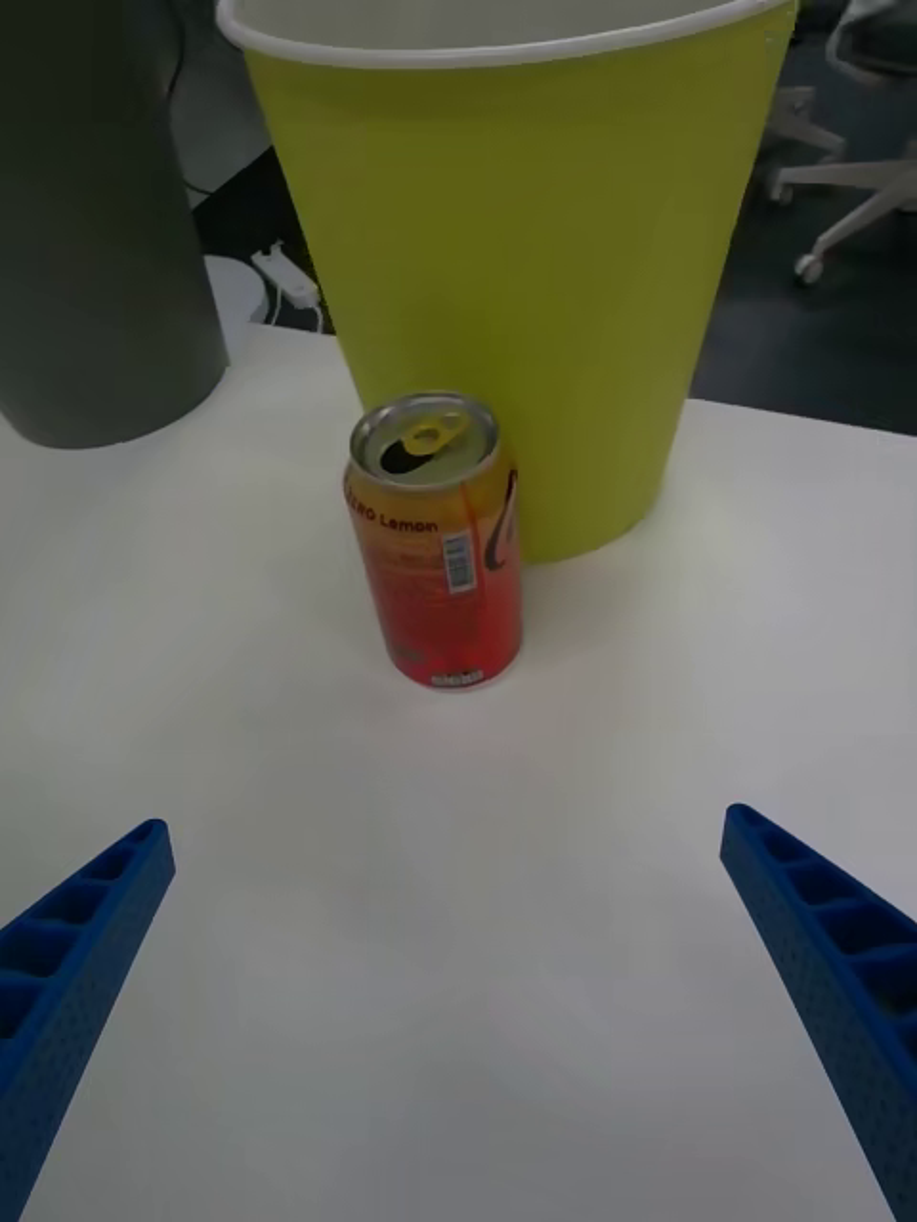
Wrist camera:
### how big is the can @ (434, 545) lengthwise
Roughly 0.125 m

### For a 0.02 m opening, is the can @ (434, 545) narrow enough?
No

